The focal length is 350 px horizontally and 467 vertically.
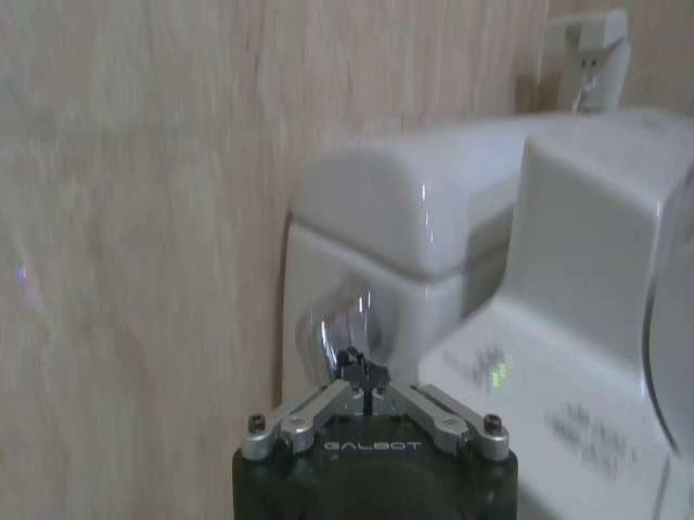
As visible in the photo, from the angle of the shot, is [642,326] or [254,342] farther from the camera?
[254,342]

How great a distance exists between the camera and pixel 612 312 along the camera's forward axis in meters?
0.176

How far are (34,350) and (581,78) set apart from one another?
32.31 inches

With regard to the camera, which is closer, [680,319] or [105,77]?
[680,319]

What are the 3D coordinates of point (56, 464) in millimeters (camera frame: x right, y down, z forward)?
(-211, 110, 255)

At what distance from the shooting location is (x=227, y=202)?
1.000ft

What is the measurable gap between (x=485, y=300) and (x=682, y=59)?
0.634 meters

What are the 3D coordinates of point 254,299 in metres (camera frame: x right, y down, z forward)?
(-0.091, 0.027, 0.344)

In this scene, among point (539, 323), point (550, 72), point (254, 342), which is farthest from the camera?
point (550, 72)

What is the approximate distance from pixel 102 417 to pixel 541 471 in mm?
298

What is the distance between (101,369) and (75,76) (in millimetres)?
155

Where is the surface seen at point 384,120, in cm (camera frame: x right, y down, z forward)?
(4.5, -13.0, 42.5)

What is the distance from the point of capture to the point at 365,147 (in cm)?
25.6

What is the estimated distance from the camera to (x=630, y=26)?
0.626 m

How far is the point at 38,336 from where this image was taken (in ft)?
0.764

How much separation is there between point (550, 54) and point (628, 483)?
783mm

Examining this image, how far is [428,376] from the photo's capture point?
0.541 feet

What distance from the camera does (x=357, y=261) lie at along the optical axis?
0.263 metres

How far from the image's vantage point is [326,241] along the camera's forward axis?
0.944 ft

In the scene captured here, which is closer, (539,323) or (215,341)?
(539,323)

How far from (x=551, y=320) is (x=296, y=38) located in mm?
270

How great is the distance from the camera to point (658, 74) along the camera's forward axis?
61.1 cm

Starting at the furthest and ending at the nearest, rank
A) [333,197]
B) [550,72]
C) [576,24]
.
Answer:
[550,72] > [576,24] > [333,197]
